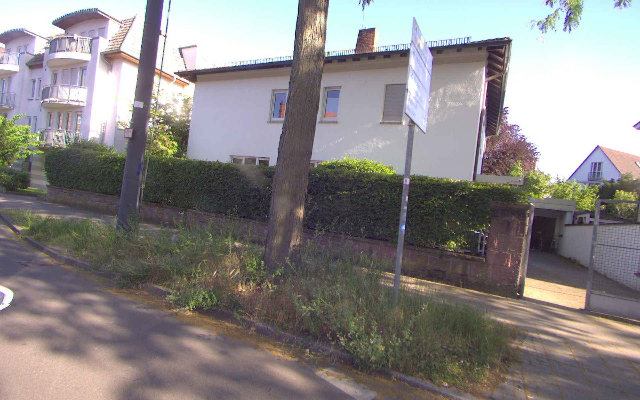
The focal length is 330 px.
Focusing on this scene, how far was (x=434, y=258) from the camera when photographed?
7046mm

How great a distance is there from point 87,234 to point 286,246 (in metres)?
4.26

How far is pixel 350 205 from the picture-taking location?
7850mm

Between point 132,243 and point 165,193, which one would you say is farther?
point 165,193

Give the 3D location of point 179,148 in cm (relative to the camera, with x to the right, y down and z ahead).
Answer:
(-744, -303, 1719)

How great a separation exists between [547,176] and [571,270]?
68.2 ft

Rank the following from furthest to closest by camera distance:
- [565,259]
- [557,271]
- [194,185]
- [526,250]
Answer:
[565,259] > [557,271] > [194,185] > [526,250]

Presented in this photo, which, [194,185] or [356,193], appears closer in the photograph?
[356,193]

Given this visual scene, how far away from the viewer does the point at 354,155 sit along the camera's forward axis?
13306 millimetres

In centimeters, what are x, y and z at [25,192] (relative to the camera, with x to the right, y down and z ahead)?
(-1585, -87, 1764)

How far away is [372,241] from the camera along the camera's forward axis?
7588 millimetres

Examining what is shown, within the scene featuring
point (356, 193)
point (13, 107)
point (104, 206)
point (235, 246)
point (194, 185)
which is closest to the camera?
point (235, 246)

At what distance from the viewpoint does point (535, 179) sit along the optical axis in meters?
28.2

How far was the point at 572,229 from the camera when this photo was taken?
16.9 meters

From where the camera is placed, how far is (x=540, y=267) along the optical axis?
12.0 meters

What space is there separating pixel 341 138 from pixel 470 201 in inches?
292

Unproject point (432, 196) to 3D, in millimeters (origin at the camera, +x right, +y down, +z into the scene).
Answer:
(2390, -250, 7070)

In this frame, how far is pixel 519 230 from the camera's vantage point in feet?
20.8

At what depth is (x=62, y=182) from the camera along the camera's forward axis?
1374 centimetres

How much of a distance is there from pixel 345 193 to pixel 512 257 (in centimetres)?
370

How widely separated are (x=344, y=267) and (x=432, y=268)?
1911 millimetres

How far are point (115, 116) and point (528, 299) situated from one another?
75.7 ft

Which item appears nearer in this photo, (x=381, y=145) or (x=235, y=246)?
(x=235, y=246)
